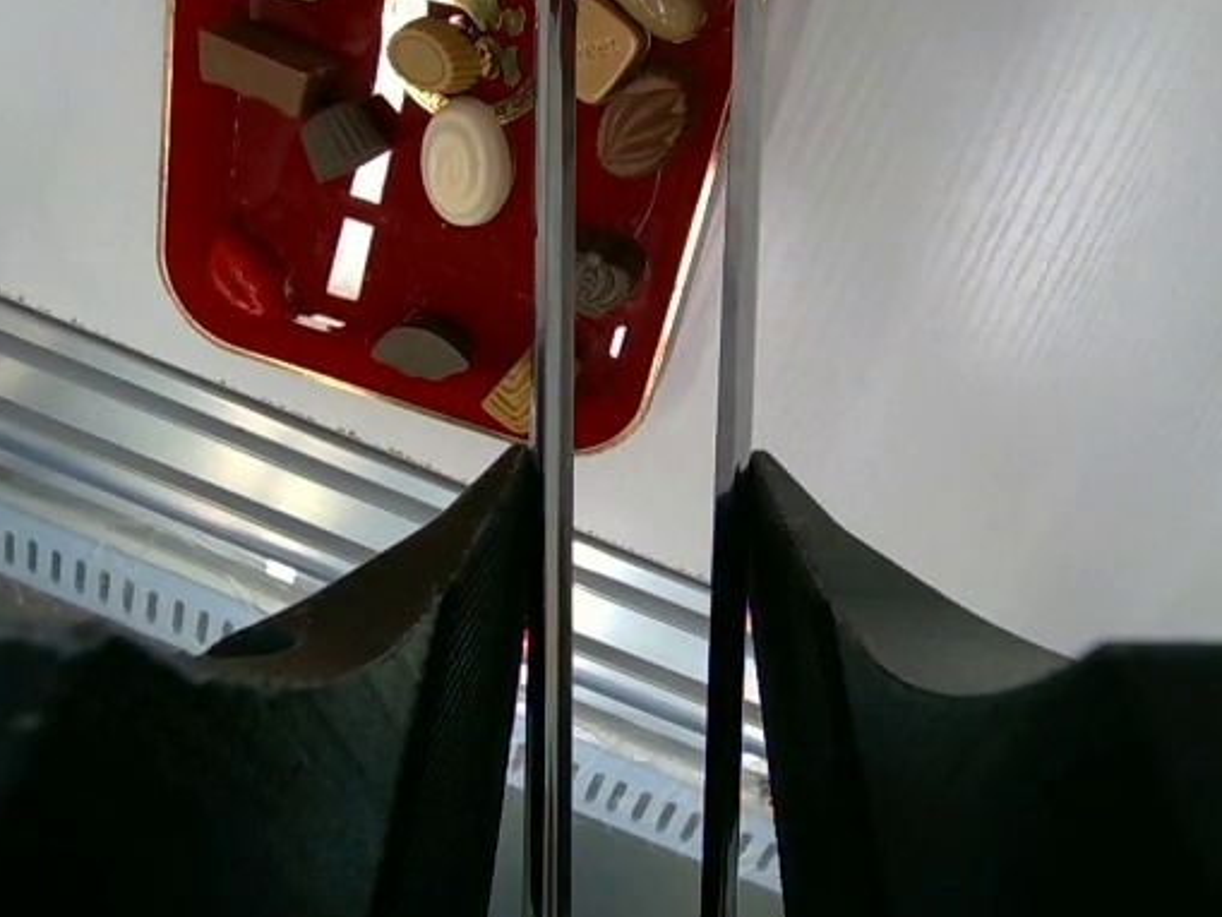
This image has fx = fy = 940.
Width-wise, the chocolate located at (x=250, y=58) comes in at 2.2 cm.
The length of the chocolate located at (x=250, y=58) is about 3.8 cm.
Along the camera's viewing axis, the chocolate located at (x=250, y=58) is 27.0 cm out.
